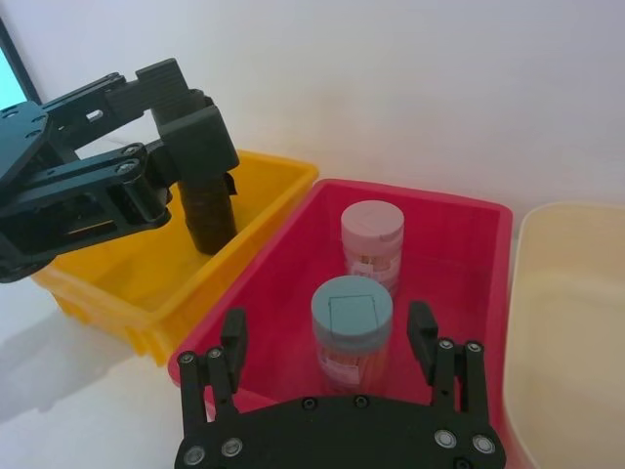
Along the camera's viewing axis, the garbage bag at column 209, row 216 is 15.0 inches out.
Relative to the camera, the spot at pixel column 138, row 256 is deeper than the blue-lidded jar at column 353, row 306 by 7.4 inches.
From the lens, the spot at pixel column 525, row 379 is about 10.8 inches away.
Of the two, the spot at pixel column 150, row 248 and the spot at pixel column 382, row 364, the one nearest the camera is the spot at pixel column 382, row 364.
In this image, the depth of the spot at pixel column 368, row 288 is roughly 9.5 inches.
The distance from the camera to the spot at pixel column 382, row 240 is 11.4 inches.
